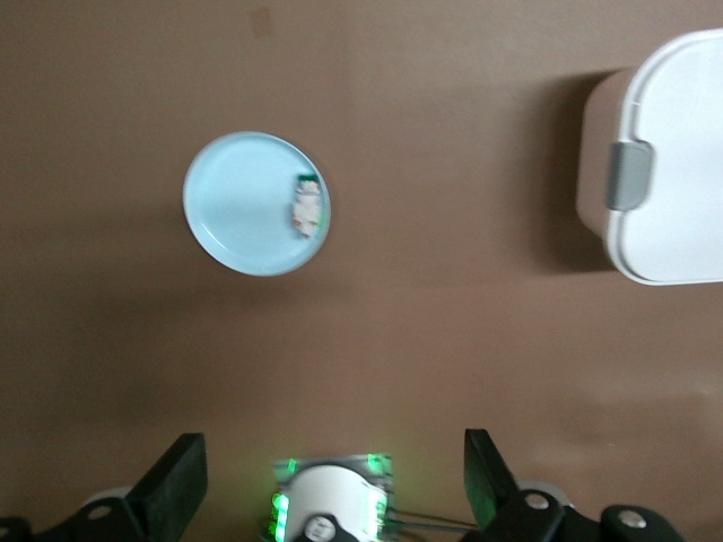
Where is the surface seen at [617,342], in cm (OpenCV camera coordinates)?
(37.8, 10.1, 65.2)

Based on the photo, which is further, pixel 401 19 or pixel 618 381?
pixel 618 381

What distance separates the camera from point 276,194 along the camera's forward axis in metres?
0.571

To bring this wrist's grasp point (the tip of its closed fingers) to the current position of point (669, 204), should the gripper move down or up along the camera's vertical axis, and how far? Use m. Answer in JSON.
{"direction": "up", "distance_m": 0.131}

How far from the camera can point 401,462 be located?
28.82 inches

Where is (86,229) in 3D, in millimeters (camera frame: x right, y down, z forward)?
(-378, -62, 588)

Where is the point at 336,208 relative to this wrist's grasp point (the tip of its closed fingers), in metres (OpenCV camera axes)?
(-0.028, -0.151, 0.416)

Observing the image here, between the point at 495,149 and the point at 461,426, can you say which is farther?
the point at 461,426

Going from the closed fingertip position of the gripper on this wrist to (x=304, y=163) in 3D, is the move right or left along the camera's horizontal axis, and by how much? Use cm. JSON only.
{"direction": "left", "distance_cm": 6.6}

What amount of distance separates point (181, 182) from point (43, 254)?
0.749ft

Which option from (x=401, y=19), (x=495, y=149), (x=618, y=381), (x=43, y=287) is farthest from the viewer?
(x=618, y=381)

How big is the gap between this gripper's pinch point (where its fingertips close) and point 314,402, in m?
0.547

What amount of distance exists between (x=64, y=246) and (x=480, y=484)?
0.656m

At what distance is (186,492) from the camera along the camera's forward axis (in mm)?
135

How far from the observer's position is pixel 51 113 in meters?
0.536

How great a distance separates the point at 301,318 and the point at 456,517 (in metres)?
0.472

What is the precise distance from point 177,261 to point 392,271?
29.8cm

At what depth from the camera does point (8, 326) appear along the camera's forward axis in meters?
0.639

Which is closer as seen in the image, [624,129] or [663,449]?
[624,129]

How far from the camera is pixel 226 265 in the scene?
0.590 metres

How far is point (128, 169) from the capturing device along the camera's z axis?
0.561 meters

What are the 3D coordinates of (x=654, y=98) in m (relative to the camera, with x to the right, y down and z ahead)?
(0.260, -0.159, 0.390)

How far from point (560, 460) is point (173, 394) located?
25.34 inches

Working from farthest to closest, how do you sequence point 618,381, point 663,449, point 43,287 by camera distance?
point 663,449 > point 618,381 > point 43,287

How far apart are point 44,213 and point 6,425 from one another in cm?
37.7

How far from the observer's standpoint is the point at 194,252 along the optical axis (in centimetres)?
60.1

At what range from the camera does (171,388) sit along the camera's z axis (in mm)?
679
